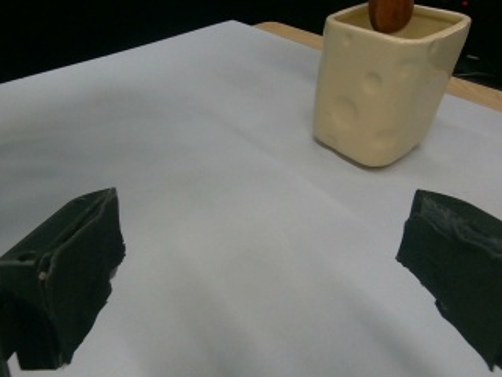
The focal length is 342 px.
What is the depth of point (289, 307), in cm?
20.3
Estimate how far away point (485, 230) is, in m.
0.069
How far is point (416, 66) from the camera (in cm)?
23.0
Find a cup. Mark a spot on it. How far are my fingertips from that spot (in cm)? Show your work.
Where the fingertips would meet: pixel (253, 208), depth ~ 11.2 cm
Cup: pixel (386, 77), depth ~ 23.6 cm
Ahead = object depth - fingertip depth = 23.6 - 11.2 = 12.4 cm
Right of the fingertips ~ 10.2 cm
Down from the fingertips ~ -8.3 cm
Distance = sqrt(ahead**2 + right**2 + down**2) = sqrt(12.4**2 + 10.2**2 + (-8.3)**2) = 18.1 cm
